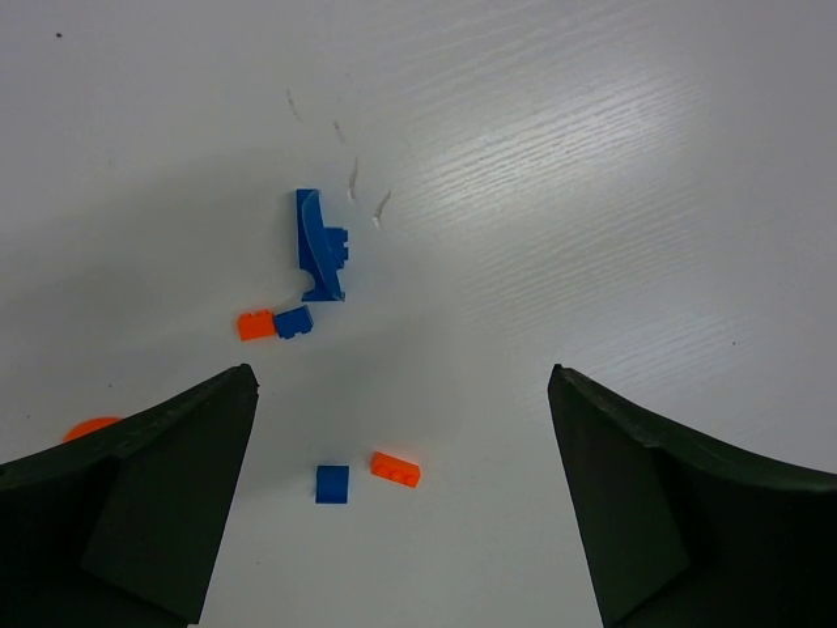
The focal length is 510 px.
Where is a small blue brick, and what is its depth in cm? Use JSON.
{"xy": [334, 483], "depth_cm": 25.2}
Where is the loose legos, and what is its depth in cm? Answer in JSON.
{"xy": [293, 321], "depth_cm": 23.3}
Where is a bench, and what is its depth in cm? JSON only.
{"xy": [629, 195], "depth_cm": 24.4}
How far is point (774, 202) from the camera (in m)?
0.253
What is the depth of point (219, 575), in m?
0.260
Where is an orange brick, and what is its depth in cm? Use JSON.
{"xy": [395, 469], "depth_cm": 25.3}
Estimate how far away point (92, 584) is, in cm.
7.7
